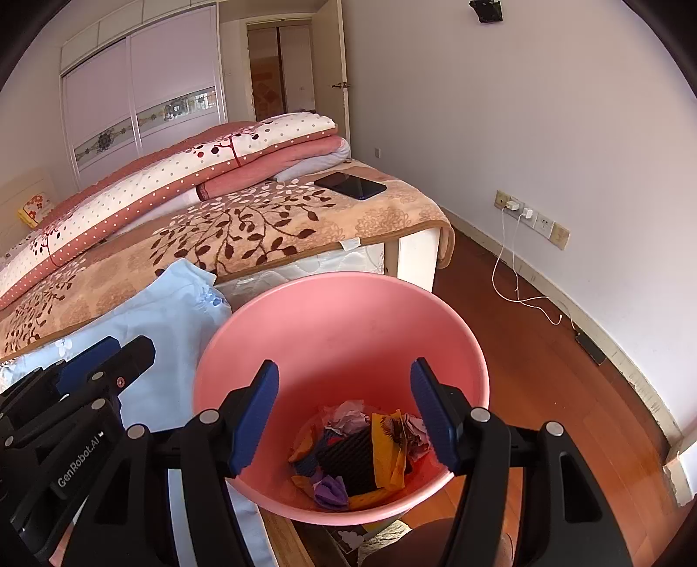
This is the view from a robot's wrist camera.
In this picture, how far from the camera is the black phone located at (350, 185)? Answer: 512 mm
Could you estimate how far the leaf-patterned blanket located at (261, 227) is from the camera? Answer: 421 mm
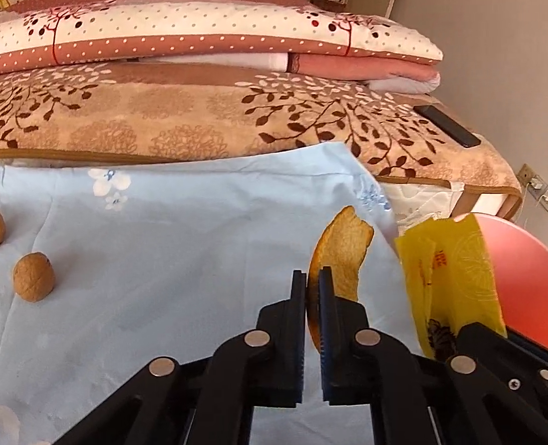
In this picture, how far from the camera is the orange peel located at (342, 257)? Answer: 128 mm
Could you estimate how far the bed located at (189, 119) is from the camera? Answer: 398 mm
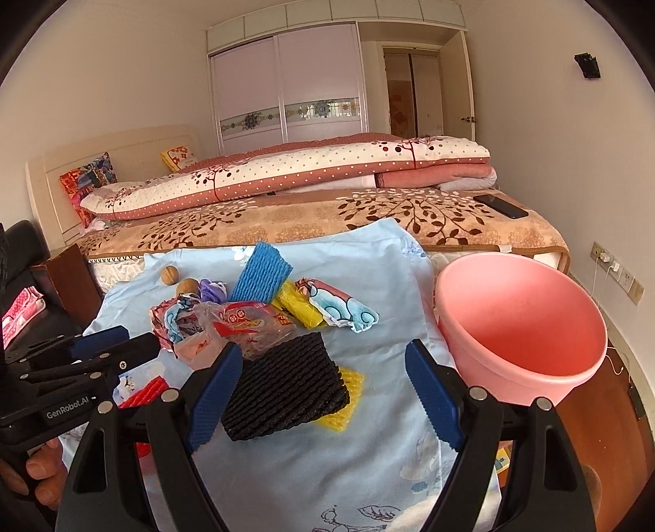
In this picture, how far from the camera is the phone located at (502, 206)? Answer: 489 mm
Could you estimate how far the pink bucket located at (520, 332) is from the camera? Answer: 293 mm
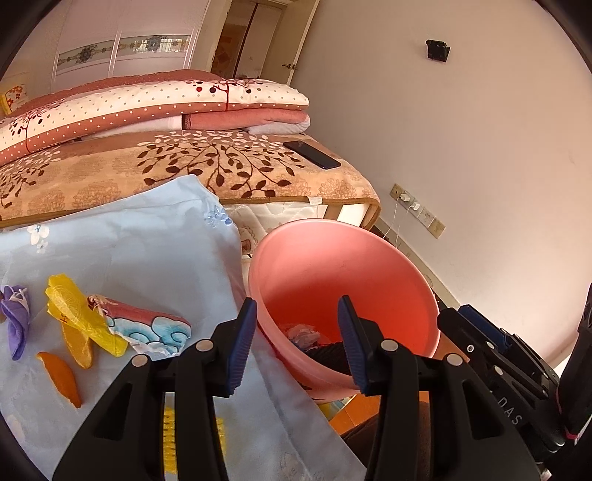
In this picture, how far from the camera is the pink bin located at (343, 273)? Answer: 348 mm
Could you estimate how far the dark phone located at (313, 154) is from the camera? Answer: 546 mm
